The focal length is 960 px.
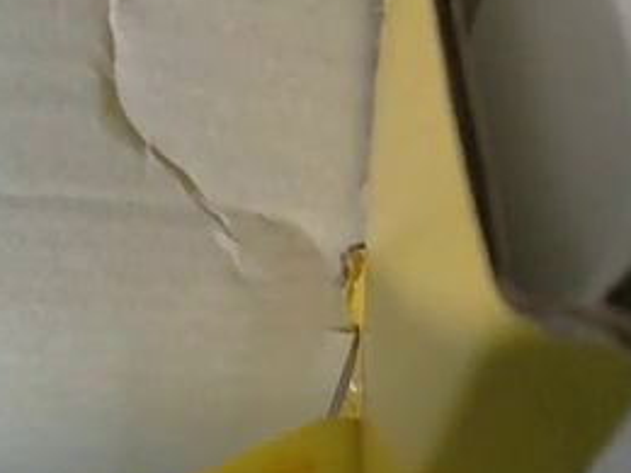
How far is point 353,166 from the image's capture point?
13.0cm

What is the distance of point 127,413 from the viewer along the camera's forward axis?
0.145 meters

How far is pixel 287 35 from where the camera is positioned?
12.3 cm

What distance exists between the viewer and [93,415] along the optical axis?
0.145 meters

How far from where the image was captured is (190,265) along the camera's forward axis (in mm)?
136

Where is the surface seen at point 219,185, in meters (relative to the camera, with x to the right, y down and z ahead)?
(-0.013, -0.007, 0.131)

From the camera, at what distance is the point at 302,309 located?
13.9 centimetres

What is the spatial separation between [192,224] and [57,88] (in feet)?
0.085

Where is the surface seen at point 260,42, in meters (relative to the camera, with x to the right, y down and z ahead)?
(-0.007, -0.026, 0.124)

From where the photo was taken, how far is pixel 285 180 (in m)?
0.131

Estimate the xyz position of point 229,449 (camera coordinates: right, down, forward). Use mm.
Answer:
(-13, 31, 148)

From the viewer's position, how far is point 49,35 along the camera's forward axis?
124 millimetres

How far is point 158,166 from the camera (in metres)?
0.130
